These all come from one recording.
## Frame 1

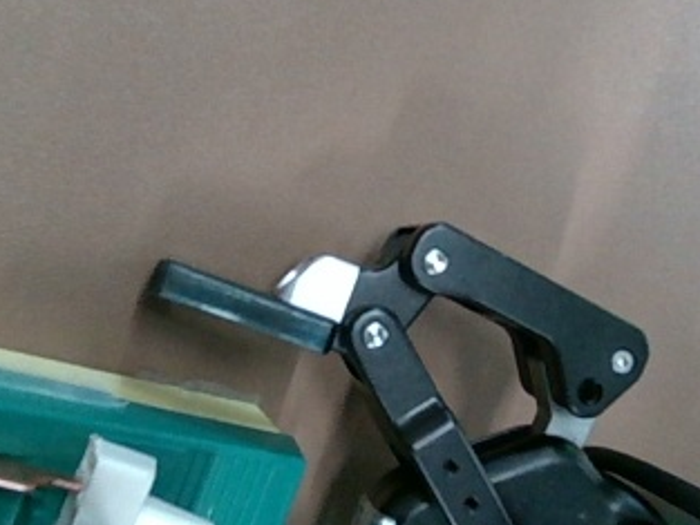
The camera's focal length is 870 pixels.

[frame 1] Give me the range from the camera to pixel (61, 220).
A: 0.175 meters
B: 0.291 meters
A: 0.175 meters
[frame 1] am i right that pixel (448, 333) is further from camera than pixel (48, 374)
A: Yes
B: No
A: Yes
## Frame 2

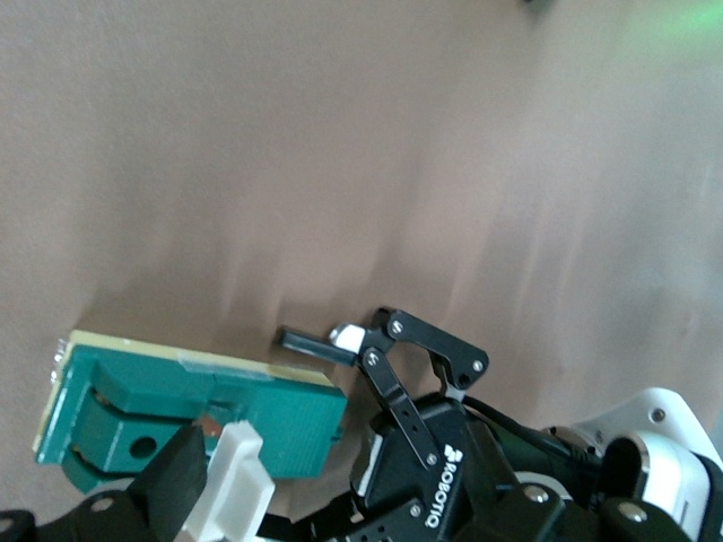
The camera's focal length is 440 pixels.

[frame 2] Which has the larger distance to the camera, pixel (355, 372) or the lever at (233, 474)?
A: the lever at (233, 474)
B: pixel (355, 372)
B: pixel (355, 372)
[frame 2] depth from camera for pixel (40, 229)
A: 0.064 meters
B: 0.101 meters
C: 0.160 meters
C: 0.160 meters
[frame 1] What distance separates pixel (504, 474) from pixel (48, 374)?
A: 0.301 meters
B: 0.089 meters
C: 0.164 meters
B: 0.089 meters
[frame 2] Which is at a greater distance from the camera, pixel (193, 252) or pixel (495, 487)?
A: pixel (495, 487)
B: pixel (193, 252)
B: pixel (193, 252)
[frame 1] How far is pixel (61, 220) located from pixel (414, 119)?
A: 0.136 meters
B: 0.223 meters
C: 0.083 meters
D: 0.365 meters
C: 0.083 meters
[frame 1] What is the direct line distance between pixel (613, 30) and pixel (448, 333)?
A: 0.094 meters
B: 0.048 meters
A: 0.094 meters
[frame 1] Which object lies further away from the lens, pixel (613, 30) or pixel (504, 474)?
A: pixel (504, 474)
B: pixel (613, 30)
B: pixel (613, 30)
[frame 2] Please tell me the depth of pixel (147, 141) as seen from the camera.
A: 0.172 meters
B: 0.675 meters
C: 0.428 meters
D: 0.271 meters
A: 0.172 meters
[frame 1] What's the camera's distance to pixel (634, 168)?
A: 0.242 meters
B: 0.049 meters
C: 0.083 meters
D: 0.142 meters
A: 0.242 meters
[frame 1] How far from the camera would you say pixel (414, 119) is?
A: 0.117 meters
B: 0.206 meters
B: 0.206 meters
